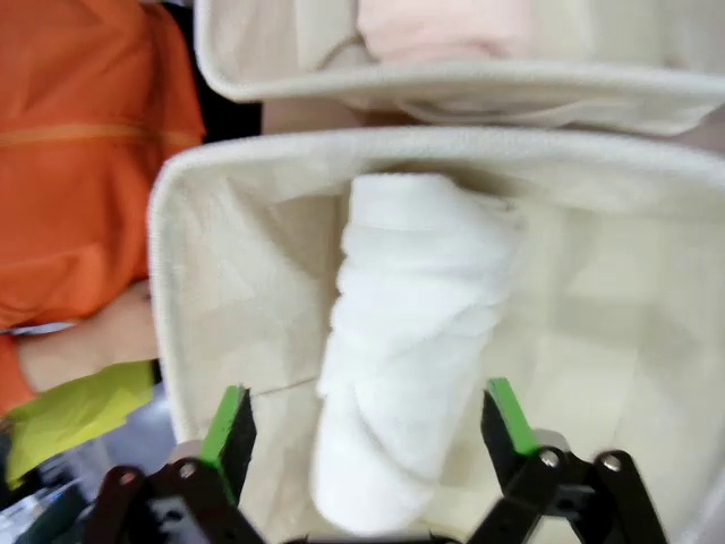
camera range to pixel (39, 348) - 13 inches
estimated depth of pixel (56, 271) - 12 inches
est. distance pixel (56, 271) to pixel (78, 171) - 4 inches
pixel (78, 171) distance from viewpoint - 11 inches
